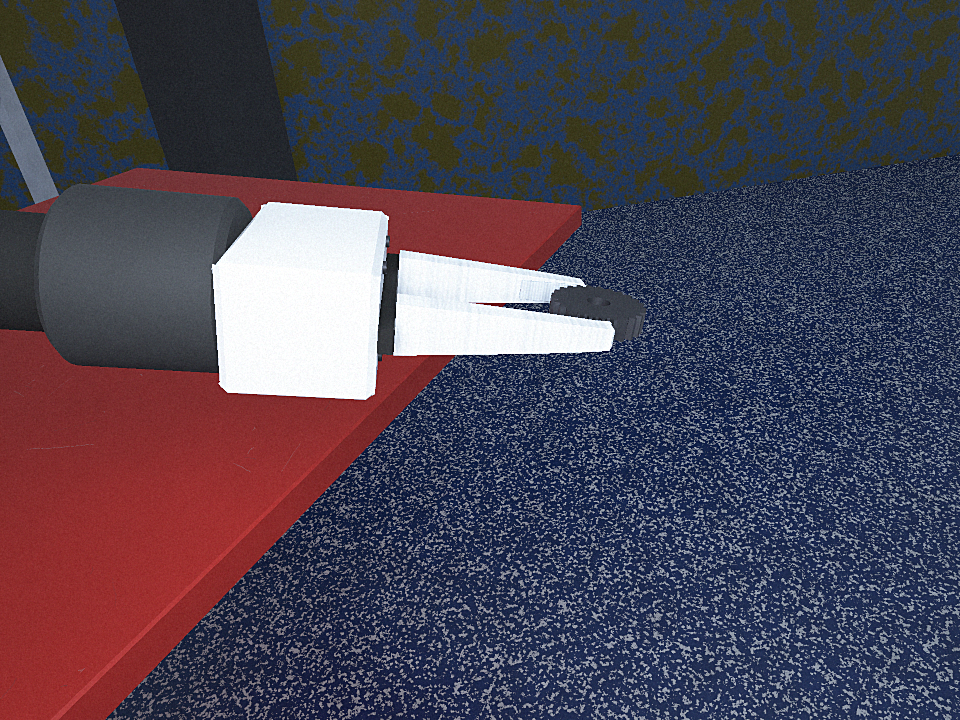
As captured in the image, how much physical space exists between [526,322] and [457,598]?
1140mm

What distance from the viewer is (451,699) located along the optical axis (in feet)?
3.677

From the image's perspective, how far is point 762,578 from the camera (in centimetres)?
127.3

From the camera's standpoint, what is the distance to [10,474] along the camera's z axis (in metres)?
0.522

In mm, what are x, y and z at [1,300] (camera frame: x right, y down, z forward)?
(-171, -21, 242)

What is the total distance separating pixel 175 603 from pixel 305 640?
92.2cm

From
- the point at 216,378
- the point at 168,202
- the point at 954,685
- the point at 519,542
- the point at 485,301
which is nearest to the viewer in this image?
the point at 168,202

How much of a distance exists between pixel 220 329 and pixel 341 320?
42mm

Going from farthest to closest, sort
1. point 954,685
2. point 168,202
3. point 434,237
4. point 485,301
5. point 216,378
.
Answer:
1. point 954,685
2. point 434,237
3. point 216,378
4. point 485,301
5. point 168,202

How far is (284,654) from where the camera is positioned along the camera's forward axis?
1219 millimetres

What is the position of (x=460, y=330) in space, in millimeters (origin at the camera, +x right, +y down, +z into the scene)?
(-7, -11, 253)

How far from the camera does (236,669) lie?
3.941 feet

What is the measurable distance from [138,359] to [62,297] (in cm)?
3.3

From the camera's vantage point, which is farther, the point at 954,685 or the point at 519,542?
the point at 519,542

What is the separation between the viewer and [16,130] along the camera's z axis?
2.362 meters

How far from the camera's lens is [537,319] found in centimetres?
25.6

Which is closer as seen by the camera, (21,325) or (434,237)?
(21,325)

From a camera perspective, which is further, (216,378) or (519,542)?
(519,542)

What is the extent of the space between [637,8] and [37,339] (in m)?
2.553

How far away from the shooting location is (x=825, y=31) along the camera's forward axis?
9.206 ft

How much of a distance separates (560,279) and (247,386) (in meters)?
0.143

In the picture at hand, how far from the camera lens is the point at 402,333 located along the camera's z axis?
0.250 m

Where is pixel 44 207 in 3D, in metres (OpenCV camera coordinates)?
(-0.724, -0.253, 1.128)
